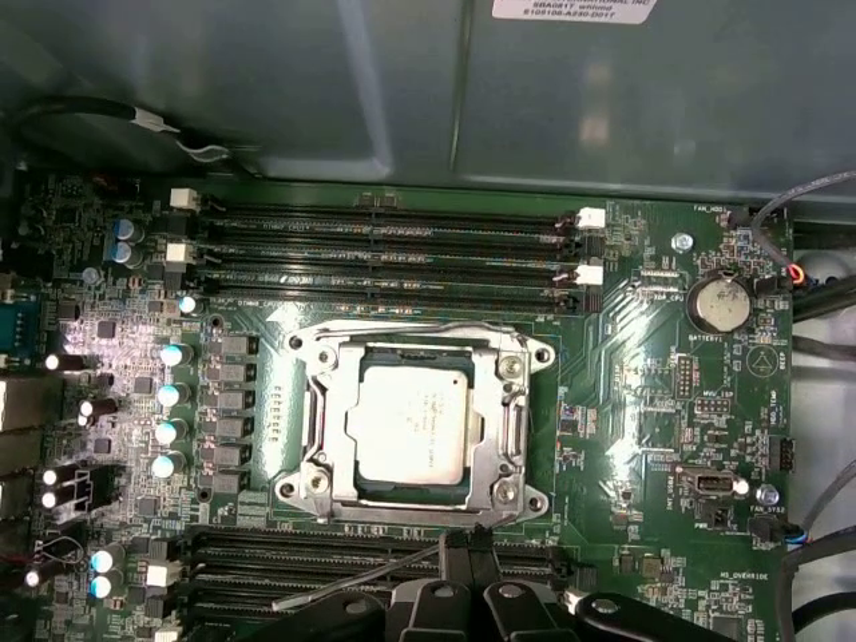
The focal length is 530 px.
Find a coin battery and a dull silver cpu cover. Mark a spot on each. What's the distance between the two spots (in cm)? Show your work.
Coin battery: at (721, 302), depth ≈ 19.7 cm
Dull silver cpu cover: at (515, 419), depth ≈ 19.4 cm
Difference across the image ≈ 8.9 cm
Depth difference = 19.7 - 19.4 = 0.3 cm
Straight-line distance = √(difference across the image² + depth difference²) = √(8.9² + 0.3²) = 8.9 cm
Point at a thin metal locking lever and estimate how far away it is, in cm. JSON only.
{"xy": [355, 579], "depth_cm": 19.0}
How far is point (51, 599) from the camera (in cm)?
20.0
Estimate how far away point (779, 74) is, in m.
0.120
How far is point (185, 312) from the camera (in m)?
0.198
